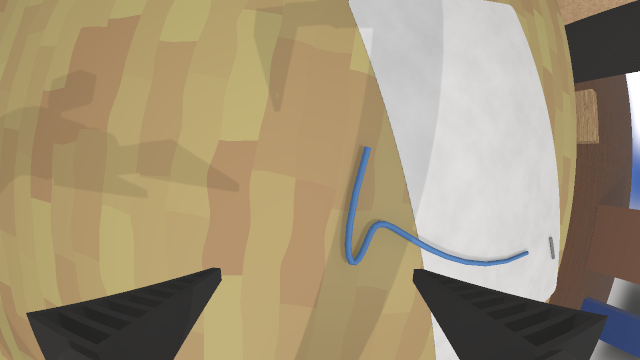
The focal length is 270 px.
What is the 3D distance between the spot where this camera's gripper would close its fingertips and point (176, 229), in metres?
0.167

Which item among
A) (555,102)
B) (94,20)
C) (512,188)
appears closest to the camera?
(94,20)

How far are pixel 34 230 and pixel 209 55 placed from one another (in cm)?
29.8

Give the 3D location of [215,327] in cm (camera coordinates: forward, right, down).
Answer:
(23.8, -11.0, 15.6)

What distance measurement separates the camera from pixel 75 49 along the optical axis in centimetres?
18.5

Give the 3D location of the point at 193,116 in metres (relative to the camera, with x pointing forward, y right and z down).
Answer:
(0.224, -0.117, -0.059)

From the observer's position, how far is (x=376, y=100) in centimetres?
26.2

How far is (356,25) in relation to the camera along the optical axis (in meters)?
0.253

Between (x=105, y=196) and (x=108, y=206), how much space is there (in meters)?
0.011

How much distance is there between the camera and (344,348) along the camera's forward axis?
0.270 meters

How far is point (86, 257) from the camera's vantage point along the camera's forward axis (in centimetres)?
20.2

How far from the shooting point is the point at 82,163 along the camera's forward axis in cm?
19.8

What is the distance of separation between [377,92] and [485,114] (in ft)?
0.526

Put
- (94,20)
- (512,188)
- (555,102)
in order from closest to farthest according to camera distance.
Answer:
(94,20), (512,188), (555,102)

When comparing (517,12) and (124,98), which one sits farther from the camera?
(517,12)

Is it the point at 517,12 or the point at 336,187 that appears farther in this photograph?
the point at 517,12

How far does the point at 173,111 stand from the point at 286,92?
0.110 m

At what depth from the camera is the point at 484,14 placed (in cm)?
29.3

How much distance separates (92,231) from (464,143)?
43.2 centimetres

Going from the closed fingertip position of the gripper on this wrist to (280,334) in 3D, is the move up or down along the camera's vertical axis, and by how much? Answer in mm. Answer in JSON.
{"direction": "down", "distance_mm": 117}

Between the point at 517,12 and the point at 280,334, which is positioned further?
the point at 517,12

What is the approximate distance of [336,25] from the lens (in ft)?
0.815

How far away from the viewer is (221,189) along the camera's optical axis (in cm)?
23.4

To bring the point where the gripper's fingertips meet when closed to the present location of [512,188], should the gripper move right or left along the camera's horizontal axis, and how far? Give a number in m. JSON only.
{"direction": "right", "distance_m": 0.277}

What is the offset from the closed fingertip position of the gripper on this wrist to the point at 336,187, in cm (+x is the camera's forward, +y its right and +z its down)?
(12.9, 1.7, -4.3)

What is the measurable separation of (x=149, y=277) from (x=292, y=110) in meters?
0.222

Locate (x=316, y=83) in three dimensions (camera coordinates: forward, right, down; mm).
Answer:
(247, -3, -94)
